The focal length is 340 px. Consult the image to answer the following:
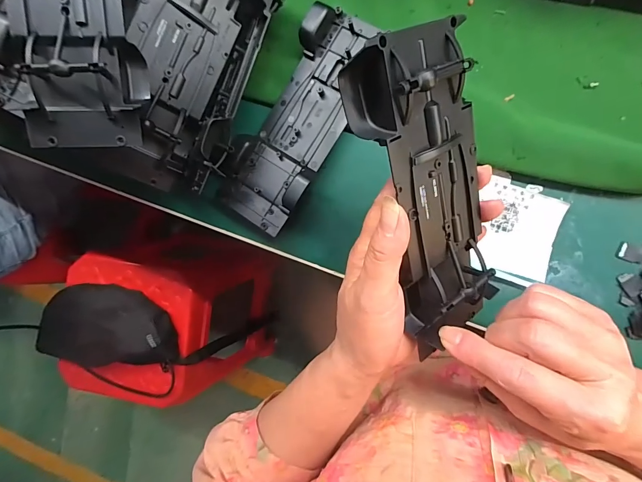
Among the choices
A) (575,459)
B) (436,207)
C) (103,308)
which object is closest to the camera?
(436,207)

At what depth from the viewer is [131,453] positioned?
3.890 feet

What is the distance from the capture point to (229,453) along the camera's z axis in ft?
0.943

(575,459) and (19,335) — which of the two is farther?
(19,335)

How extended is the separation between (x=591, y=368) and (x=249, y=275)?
2.757ft

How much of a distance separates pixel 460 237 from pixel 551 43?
0.198 m

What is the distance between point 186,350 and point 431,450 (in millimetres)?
541

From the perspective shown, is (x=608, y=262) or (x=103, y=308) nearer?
(x=608, y=262)

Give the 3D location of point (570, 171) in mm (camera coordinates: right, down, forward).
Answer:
(191, -53, 263)

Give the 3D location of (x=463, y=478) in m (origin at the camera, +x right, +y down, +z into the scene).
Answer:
(0.092, 0.153, 0.221)

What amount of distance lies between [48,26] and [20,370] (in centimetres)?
162.5

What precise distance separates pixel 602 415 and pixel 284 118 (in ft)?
0.960

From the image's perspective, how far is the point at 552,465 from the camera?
0.743ft

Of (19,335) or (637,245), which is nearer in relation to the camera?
(637,245)

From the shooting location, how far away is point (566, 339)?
0.553 feet

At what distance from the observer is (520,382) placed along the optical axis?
0.569 ft

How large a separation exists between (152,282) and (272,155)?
1.545ft

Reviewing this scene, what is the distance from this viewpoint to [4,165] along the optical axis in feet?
1.910

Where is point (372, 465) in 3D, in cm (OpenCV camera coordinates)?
(3.5, 15.4, 23.5)

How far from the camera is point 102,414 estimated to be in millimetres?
1215

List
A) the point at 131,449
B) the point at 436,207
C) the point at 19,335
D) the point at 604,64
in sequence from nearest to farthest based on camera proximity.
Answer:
1. the point at 436,207
2. the point at 604,64
3. the point at 131,449
4. the point at 19,335

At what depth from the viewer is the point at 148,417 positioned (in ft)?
4.045

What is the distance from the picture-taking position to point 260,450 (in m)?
0.269
